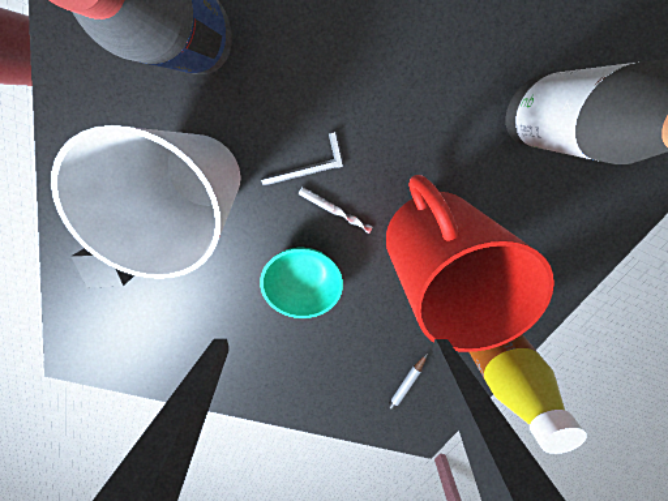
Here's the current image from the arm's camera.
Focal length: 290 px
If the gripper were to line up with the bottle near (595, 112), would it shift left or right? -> Right.
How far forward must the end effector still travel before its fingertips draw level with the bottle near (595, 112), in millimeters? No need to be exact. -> 94 mm.
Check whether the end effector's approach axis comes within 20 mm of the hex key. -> No.
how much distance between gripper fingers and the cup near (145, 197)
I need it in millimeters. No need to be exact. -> 197 mm.
